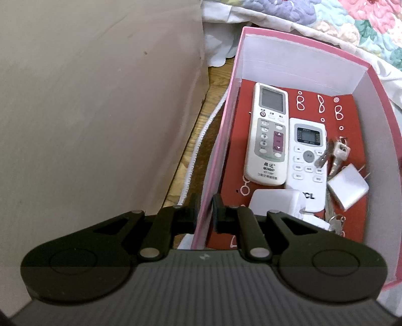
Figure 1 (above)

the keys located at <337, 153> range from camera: 200 mm
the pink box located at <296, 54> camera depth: 212 mm
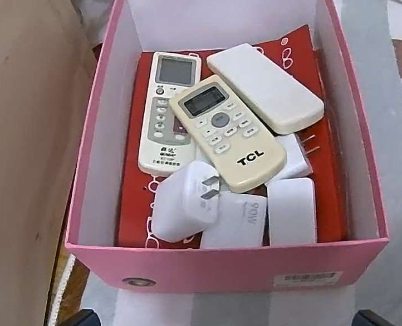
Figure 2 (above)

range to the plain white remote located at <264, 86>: 387 mm
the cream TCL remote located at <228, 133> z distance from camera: 359 mm
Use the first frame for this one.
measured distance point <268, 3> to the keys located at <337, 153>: 233 mm
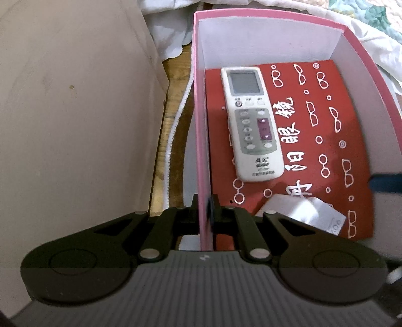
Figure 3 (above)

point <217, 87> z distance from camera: 216 mm
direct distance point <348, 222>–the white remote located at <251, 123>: 162 mm
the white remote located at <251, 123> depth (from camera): 190 mm
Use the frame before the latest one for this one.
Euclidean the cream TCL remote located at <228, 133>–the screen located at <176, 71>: 113 mm
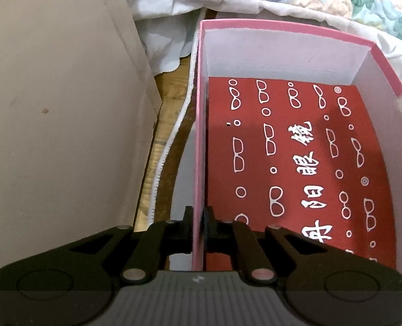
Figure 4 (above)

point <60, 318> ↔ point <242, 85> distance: 234 mm
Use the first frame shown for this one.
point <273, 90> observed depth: 245 mm
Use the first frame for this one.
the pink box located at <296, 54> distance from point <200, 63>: 139 mm
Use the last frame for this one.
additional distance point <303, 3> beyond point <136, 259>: 141 mm
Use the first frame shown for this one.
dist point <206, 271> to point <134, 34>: 139 mm
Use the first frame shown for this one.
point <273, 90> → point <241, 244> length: 238 mm
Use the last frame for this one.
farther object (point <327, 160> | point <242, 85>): point <242, 85>
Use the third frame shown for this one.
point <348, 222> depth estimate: 155 mm
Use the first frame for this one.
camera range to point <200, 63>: 240 mm
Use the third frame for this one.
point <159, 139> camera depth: 245 mm
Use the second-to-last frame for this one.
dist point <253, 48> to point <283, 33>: 45 mm
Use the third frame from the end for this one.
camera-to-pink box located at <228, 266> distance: 278 mm
